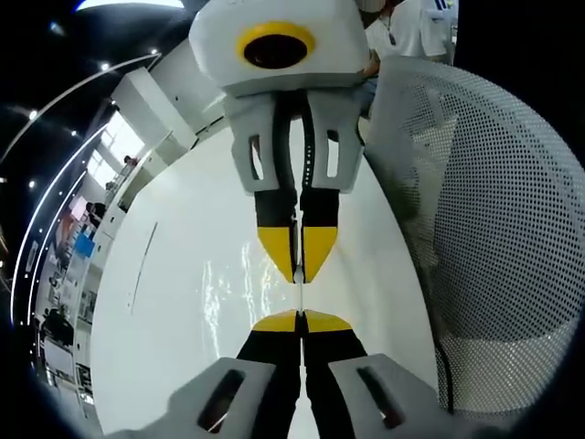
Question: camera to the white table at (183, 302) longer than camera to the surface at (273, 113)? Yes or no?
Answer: yes

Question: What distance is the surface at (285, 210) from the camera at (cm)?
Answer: about 12.5 centimeters

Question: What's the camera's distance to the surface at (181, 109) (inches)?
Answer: about 147.9 inches

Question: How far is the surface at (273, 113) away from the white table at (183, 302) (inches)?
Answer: about 12.7 inches

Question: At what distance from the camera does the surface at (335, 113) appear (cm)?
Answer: about 9.9 centimeters

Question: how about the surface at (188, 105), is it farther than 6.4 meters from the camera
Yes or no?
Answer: no

